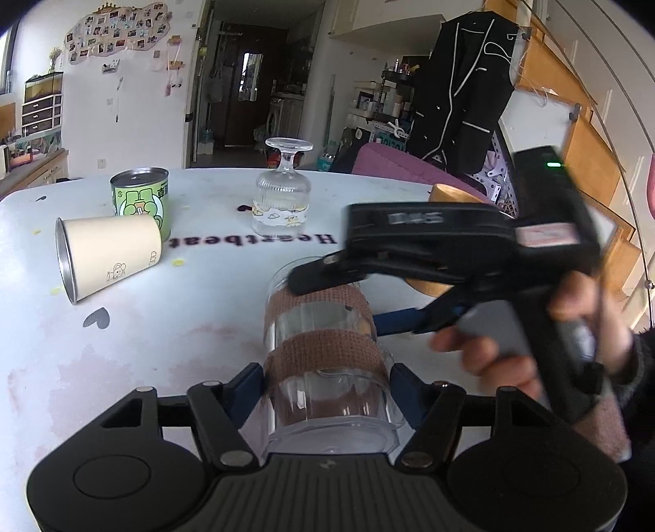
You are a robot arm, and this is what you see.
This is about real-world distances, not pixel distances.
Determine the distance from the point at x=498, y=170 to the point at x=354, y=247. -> approximately 3 feet
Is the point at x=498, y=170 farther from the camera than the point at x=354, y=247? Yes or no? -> yes
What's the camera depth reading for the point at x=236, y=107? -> approximately 12 feet
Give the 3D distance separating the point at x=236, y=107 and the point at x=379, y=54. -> approximately 8 feet
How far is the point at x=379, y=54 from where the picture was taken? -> approximately 6 feet
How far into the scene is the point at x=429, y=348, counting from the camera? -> approximately 1 foot
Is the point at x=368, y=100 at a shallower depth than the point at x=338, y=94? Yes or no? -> yes
